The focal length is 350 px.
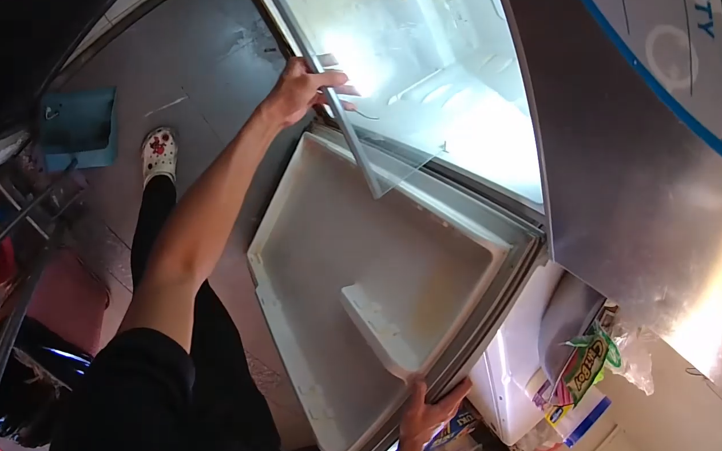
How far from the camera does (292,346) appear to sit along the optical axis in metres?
0.760

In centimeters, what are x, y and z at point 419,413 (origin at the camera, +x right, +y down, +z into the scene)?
(9.1, 26.3, 44.1)

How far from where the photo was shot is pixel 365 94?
971mm

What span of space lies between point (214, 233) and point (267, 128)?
0.158 meters

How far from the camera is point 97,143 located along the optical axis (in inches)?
29.40

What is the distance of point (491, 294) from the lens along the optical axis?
1.464 ft

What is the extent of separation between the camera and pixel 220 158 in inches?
15.54

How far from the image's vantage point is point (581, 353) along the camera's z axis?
1.610 ft

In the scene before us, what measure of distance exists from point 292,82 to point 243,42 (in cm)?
64.6

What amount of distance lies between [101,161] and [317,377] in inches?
31.89

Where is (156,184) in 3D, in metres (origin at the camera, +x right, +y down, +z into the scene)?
(-0.587, -0.119, 0.886)

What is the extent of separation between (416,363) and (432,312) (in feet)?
0.343

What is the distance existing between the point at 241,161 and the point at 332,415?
0.518 metres

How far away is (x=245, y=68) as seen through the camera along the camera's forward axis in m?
0.920

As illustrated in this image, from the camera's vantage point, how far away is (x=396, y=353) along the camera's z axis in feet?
1.698

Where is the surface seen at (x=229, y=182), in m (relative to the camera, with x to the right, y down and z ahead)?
(-0.152, -0.051, 0.385)

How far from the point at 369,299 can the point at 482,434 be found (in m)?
1.528

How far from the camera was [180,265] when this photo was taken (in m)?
0.328

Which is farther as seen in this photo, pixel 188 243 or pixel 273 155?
pixel 273 155
